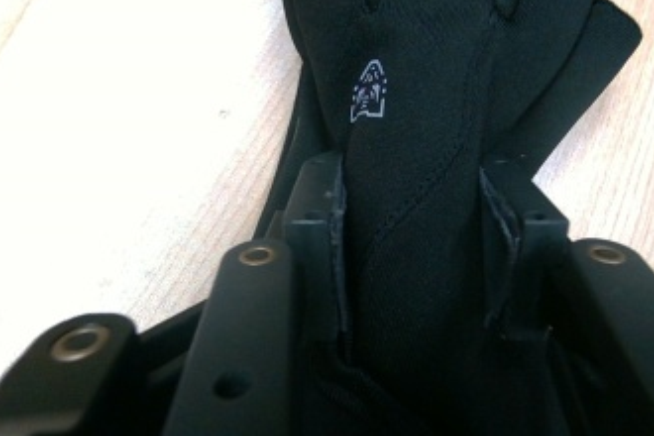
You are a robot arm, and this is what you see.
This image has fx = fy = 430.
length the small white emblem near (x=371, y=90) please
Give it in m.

0.012 metres

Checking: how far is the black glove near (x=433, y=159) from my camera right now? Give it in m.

0.087 metres

